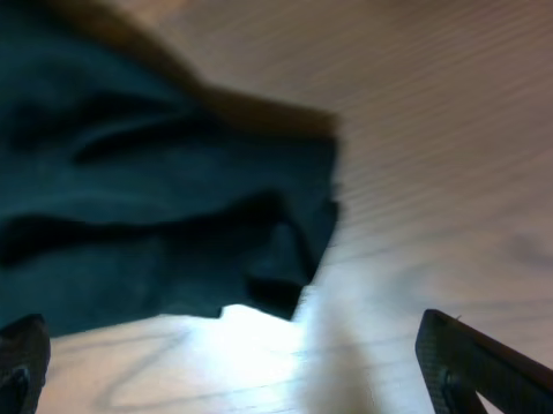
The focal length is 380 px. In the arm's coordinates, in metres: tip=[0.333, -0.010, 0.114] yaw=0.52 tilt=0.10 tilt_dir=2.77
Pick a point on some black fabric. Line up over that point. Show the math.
Black fabric: at (73, 202)
Going straight down, the gripper lands at: (244, 194)
Gap right in the picture ~ -0.098 m
Gap up in the picture ~ -0.007 m
Picture right, in the arm's axes = (cos(yaw), sin(yaw)) = (cos(0.52), sin(0.52)) = (0.868, 0.497)
Picture up, in the arm's axes = (-sin(yaw), cos(yaw)) = (-0.497, 0.868)
Move = gap right * picture right + gap up * picture up = -0.098 * (0.868, 0.497) + (-0.007) * (-0.497, 0.868) = (-0.082, -0.055) m
New position = tip + move = (0.333, -0.010) + (-0.082, -0.055) = (0.251, -0.065) m
Distance to move = sqrt((-0.082)**2 + (-0.055)**2) = 0.099 m
Lined up to begin with (within 0.02 m)? 0.099 >= 0.02, so no
